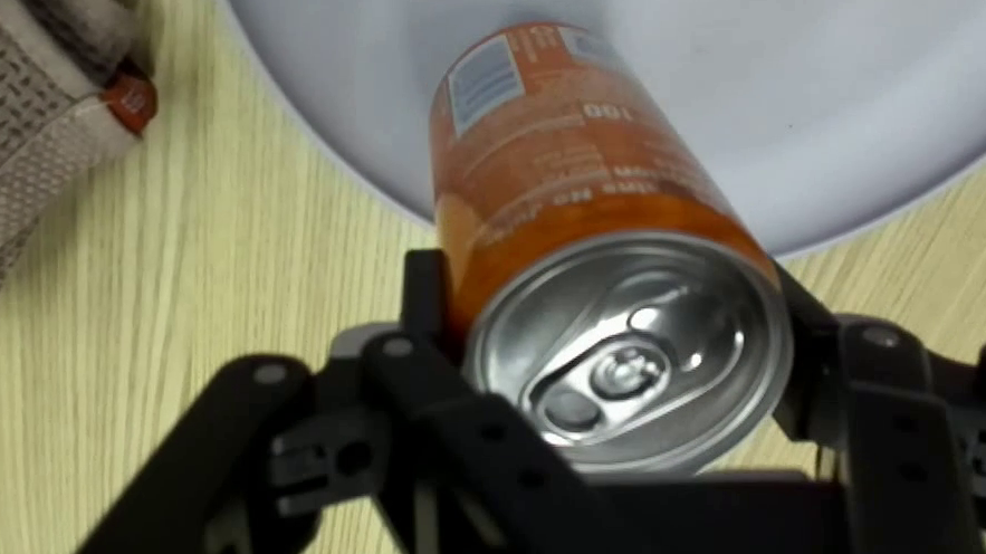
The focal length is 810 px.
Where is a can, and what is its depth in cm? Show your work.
Position in the image: (619, 318)
Edges: (463, 349), (704, 170)
Apparent size = √((704 − 463)² + (349 − 170)²) = 300 px
Real size ≈ 5.4 cm
Distance from the camera = focal length × real size / apparent size = 810 × 5.4 / 300 = 14.6 cm
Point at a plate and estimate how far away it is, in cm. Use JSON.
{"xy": [842, 65], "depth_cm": 24.2}
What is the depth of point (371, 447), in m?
0.12
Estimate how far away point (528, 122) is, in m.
0.16
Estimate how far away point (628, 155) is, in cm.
14.6
